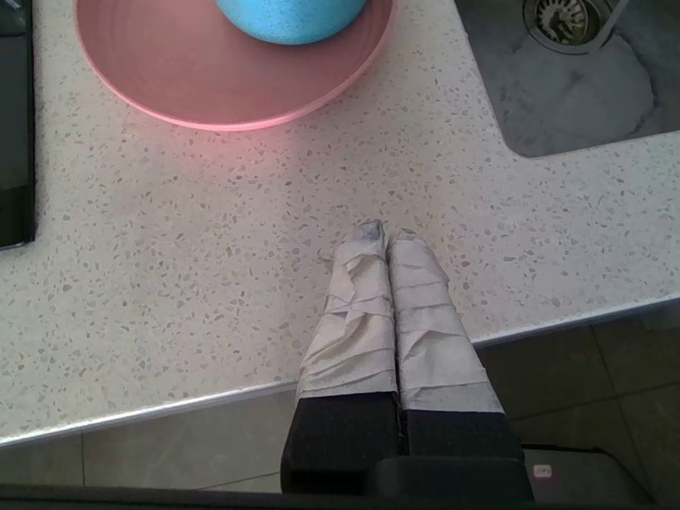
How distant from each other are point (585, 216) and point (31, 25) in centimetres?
39.4

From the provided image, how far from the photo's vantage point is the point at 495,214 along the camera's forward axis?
0.922ft

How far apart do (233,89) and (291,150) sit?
55 mm

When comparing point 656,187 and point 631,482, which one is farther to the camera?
point 631,482

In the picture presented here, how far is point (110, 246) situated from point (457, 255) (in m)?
0.208

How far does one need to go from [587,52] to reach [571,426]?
103.0 cm

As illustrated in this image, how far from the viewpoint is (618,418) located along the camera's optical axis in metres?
1.104

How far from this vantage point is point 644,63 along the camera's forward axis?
31.5 centimetres

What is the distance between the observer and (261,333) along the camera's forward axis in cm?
26.1

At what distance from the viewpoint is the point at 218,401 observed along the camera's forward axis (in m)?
0.252

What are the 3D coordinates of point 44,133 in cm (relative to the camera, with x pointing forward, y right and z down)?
(29.8, -19.3, -7.9)

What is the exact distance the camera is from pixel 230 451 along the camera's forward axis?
1.114 meters

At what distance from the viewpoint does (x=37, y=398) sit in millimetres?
250

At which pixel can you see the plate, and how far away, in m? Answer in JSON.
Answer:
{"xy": [222, 78], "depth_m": 0.302}

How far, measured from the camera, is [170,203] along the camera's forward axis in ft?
0.931

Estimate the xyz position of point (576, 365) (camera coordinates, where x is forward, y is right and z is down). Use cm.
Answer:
(114.9, 59.1, 27.7)
